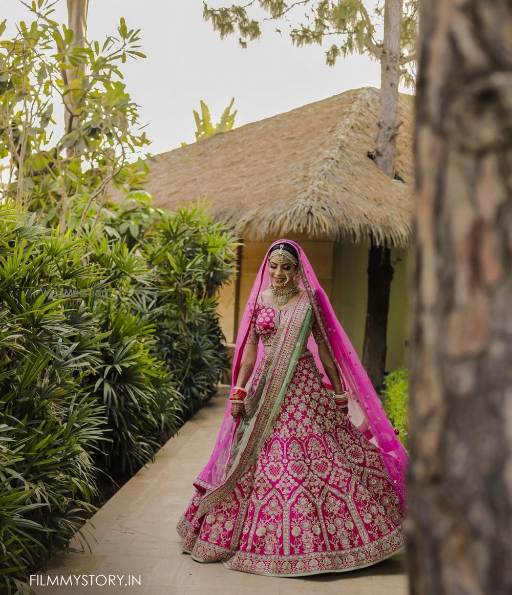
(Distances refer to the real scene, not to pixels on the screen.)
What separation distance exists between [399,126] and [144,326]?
247 inches

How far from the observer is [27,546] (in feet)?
11.0

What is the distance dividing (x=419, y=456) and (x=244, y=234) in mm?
8905

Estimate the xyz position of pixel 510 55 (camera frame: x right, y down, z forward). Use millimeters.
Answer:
(348, -331, 981)

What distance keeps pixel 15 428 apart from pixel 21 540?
1.85 ft

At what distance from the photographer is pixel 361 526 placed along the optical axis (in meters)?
3.79

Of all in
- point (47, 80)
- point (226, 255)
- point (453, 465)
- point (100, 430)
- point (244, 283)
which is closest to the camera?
point (453, 465)

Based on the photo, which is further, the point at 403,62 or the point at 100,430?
the point at 403,62

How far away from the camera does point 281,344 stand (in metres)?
4.09

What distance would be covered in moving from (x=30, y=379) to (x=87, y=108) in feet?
13.3

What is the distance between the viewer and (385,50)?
407 inches

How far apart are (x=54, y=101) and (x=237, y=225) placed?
137 inches

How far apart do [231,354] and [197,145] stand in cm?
534

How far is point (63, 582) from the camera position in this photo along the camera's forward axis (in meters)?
3.64

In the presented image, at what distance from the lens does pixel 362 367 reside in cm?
423

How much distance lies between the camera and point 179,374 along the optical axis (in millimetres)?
8547

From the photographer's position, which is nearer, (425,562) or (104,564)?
(425,562)

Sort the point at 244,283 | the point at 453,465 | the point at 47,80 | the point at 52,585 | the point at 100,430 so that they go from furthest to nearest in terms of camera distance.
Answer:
the point at 244,283, the point at 47,80, the point at 100,430, the point at 52,585, the point at 453,465

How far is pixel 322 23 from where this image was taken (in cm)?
1122

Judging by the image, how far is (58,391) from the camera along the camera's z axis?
3865 millimetres

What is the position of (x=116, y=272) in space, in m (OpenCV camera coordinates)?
(-1.23, -0.22, 6.37)

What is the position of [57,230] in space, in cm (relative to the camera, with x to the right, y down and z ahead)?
(-140, -47, 506)

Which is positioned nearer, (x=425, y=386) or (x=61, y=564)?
(x=425, y=386)
